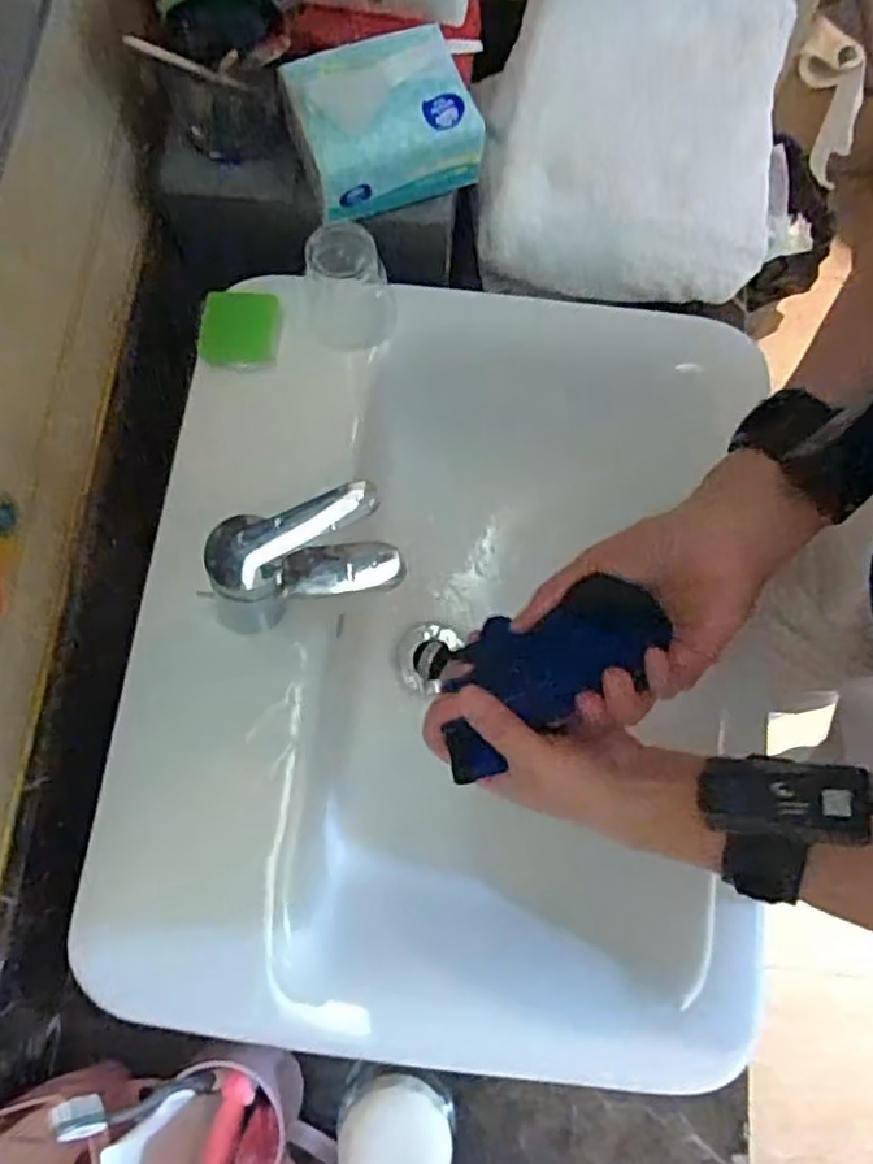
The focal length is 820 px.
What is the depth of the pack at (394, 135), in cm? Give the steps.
Edges: (297, 152), (473, 100)
Real span ≈ 13.2 cm
Span in the image = sqrt((473 - 297)^2 + (152 - 100)^2) = 184 px
Depth = focal length * real span / span in the image = 820 * 13.2 / 184 = 58.8 cm
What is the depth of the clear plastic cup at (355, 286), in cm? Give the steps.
Edges: (341, 221), (357, 350)
Real span ≈ 9.5 cm
Span in the image = sqrt((357 - 341)^2 + (350 - 221)^2) = 130 px
Depth = focal length * real span / span in the image = 820 * 9.5 / 130 = 59.9 cm
